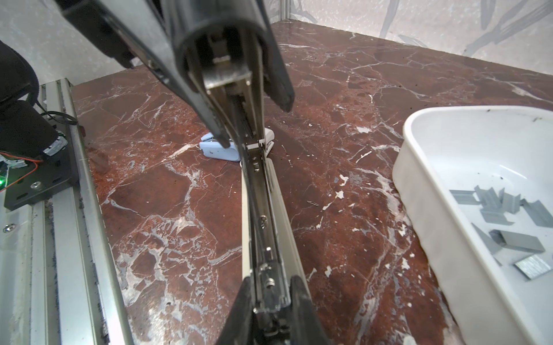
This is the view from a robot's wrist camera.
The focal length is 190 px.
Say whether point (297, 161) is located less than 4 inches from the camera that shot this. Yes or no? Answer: No.
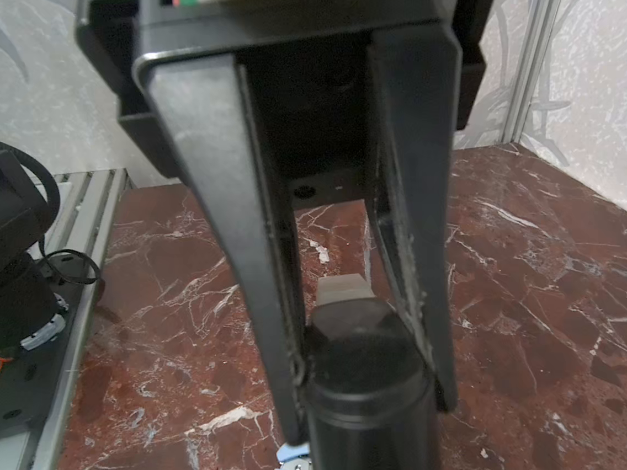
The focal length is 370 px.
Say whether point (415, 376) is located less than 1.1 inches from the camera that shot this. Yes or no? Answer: No.
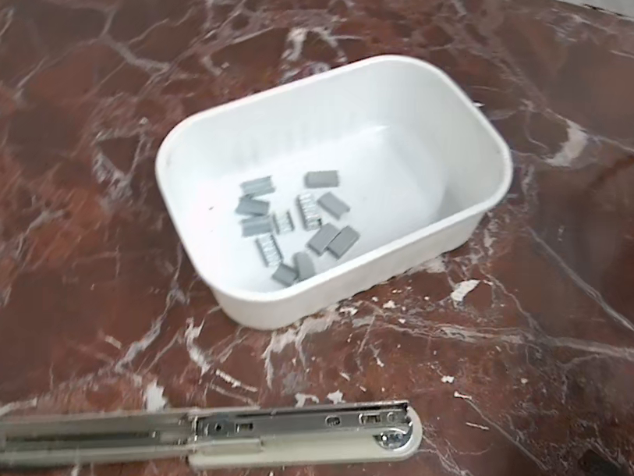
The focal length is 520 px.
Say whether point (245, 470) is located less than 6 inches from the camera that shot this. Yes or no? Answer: No.
